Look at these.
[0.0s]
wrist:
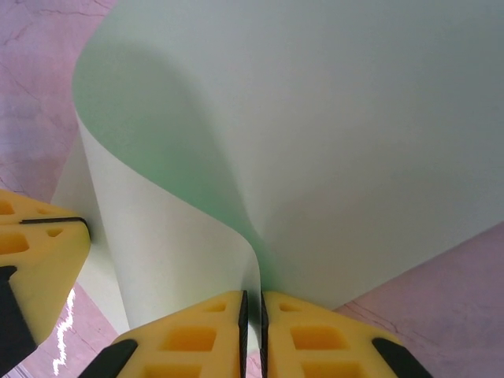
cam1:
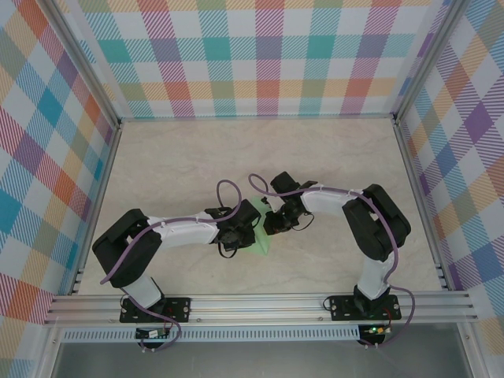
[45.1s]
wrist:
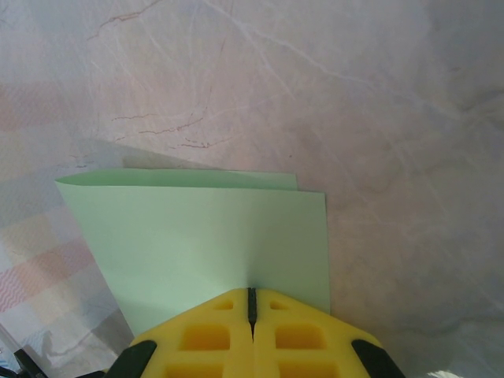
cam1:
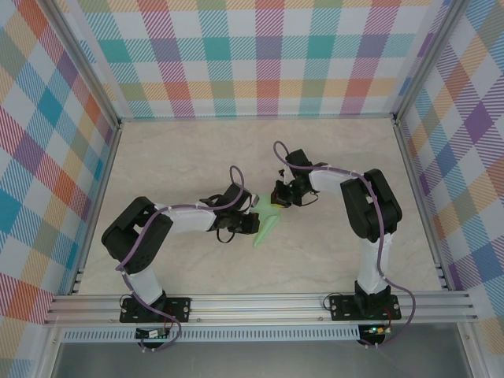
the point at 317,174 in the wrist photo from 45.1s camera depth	6.7 cm
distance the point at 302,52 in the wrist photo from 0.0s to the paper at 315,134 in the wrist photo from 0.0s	1.8 cm
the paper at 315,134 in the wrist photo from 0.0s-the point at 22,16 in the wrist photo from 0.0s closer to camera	The paper at 315,134 in the wrist photo from 0.0s
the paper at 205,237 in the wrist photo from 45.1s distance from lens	9.3 cm
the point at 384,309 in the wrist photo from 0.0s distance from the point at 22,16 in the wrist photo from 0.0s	14.8 cm
